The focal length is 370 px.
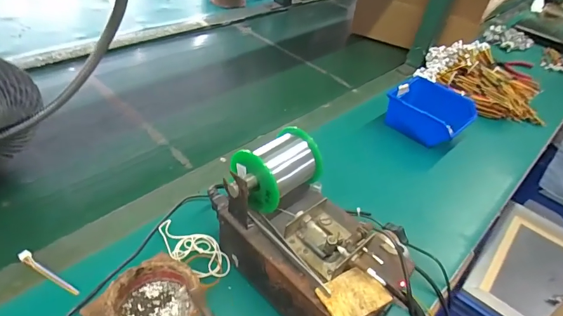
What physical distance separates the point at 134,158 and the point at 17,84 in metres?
0.176

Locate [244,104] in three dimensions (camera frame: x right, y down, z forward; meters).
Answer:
(-0.073, -0.104, 0.724)

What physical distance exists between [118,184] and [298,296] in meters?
0.312

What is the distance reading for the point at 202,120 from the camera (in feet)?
2.168

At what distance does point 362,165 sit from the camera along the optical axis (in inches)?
28.70

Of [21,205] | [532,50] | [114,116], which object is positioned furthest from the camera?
[532,50]

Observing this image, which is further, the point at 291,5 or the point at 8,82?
the point at 291,5

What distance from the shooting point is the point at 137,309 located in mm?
364

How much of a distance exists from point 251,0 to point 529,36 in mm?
855

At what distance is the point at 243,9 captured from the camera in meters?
1.034

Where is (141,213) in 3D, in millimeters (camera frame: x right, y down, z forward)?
(-176, 70, 458)

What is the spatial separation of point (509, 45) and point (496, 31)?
3.38 inches

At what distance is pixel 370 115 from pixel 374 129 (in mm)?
28

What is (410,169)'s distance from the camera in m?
0.708

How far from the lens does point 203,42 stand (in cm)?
87.0

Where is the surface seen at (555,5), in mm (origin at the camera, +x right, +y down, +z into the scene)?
(997, -554, 1380)

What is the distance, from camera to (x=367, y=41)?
98.2 centimetres

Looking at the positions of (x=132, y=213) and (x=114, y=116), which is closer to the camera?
(x=132, y=213)

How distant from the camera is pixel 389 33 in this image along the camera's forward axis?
3.064ft

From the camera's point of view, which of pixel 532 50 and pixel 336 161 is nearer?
pixel 336 161

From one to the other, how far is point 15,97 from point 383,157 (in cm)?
58.8

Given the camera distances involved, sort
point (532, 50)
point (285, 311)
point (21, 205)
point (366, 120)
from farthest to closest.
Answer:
point (532, 50)
point (366, 120)
point (21, 205)
point (285, 311)

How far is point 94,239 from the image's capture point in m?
0.425
